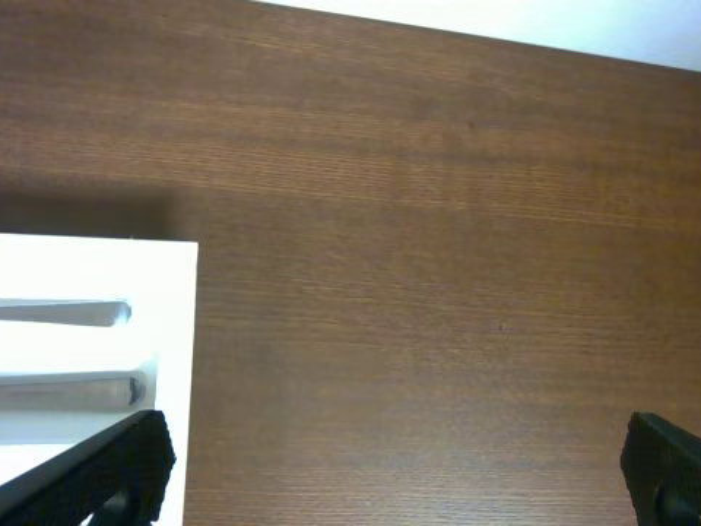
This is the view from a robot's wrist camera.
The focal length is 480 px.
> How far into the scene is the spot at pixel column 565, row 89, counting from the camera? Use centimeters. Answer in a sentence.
In camera coordinates, the spot at pixel column 565, row 89 has a depth of 38 cm.
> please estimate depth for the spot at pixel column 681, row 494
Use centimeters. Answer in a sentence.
In this image, the depth of the spot at pixel column 681, row 494 is roughly 7 cm.
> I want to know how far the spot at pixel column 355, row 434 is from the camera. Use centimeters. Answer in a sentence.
The distance from the camera to the spot at pixel column 355, row 434 is 33 cm.
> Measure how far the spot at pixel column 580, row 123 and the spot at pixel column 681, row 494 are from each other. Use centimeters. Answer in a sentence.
The Euclidean distance from the spot at pixel column 580, row 123 to the spot at pixel column 681, row 494 measures 37 cm.
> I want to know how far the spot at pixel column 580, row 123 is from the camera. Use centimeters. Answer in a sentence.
From where the picture was taken, the spot at pixel column 580, row 123 is about 37 cm away.
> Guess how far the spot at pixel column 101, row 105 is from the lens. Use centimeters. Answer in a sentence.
In this image, the depth of the spot at pixel column 101, row 105 is roughly 35 cm.
